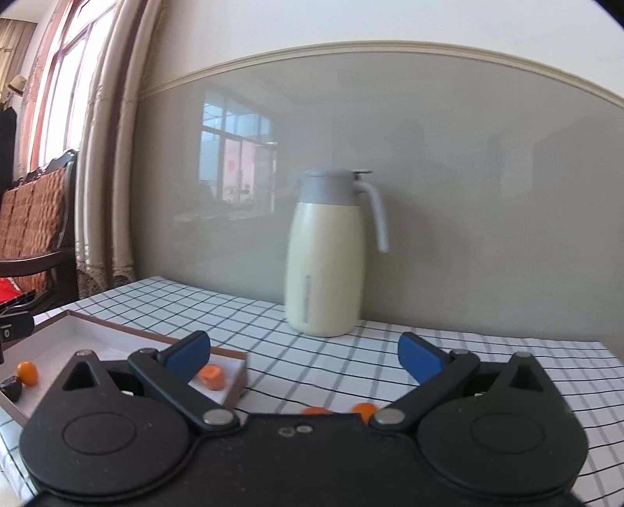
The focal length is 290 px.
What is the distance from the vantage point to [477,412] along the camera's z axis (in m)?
0.052

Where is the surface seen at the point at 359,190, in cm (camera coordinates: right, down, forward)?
(8.6, -12.0, 45.1)

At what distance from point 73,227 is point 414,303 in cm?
99.9

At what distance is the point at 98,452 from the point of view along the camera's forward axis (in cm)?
3.6

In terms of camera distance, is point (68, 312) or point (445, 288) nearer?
point (68, 312)

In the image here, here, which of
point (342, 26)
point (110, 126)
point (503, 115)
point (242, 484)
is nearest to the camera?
point (242, 484)

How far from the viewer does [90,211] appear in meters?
0.631

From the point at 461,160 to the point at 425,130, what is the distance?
0.089 meters

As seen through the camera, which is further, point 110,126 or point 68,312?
point 110,126

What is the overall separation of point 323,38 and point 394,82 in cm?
20.3

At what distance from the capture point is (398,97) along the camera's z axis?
0.474m

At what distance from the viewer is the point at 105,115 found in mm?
591

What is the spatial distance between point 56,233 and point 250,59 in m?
0.809

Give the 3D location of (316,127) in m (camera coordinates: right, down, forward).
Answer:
(0.022, -0.280, 0.541)

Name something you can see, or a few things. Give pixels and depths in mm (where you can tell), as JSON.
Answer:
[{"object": "orange kumquat", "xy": [27, 373]}, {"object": "smooth cream jug", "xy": [324, 269], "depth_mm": 454}, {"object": "checked tablecloth", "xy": [351, 351], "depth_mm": 437}, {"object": "glossy grey wall panel", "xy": [468, 195], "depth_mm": 465}]

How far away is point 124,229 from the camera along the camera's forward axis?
70.3 centimetres

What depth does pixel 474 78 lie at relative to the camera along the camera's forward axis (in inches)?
16.14

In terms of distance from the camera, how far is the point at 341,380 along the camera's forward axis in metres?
0.362
